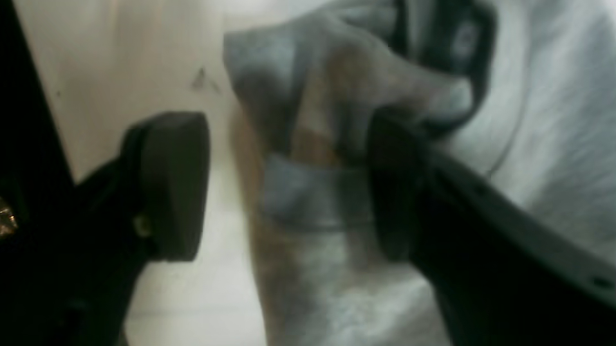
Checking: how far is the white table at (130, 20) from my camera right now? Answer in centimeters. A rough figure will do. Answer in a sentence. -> It's 20cm away.
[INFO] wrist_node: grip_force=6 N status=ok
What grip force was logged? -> 6 N
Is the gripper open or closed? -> It is open.
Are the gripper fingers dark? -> Yes, the gripper fingers are dark.
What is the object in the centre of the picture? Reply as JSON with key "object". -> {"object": "grey cloth"}
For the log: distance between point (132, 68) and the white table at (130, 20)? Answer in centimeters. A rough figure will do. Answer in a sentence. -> I'd say 3cm.
